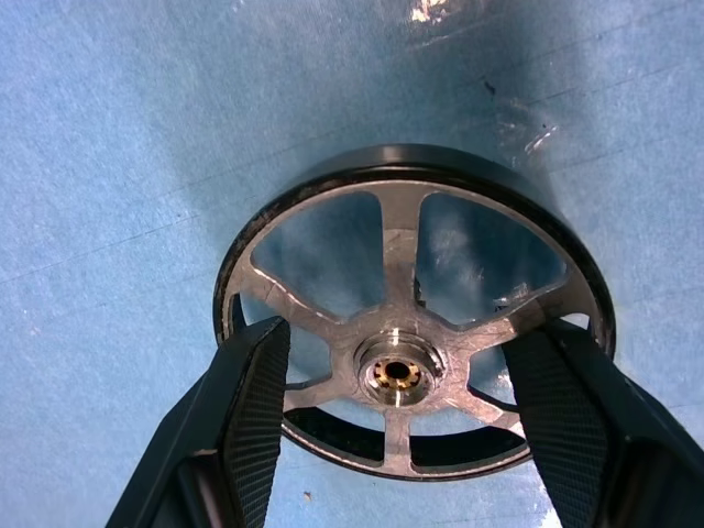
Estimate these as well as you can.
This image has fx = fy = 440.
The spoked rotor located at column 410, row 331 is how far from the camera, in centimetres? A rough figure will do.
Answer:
10 centimetres
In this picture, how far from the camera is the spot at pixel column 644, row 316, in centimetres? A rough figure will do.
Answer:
11 centimetres
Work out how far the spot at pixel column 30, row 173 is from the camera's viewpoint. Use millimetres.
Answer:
115 millimetres
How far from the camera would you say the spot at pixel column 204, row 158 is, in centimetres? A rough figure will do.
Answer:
11 centimetres
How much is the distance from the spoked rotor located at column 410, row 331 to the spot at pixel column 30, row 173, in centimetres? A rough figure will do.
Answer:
11 centimetres
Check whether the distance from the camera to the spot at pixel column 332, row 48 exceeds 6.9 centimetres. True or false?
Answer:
true
